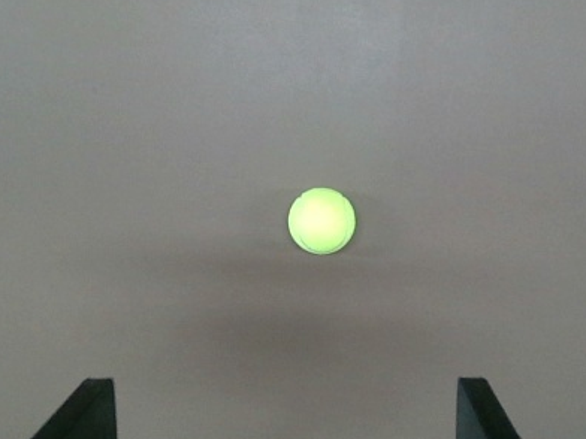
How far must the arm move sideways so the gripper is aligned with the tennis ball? 7 millimetres to the right
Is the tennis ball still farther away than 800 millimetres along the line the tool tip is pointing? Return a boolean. false
